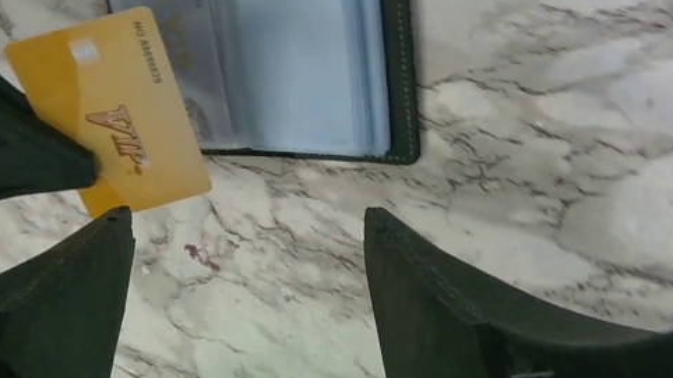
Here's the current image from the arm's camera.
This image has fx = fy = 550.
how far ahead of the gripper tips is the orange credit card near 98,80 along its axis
About 6.5 centimetres.

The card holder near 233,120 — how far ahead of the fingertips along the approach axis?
About 9.5 centimetres.

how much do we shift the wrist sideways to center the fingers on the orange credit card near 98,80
5.5 centimetres to the left.

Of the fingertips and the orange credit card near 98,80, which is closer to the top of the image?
The orange credit card near 98,80.

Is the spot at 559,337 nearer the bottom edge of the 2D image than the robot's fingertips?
Yes.

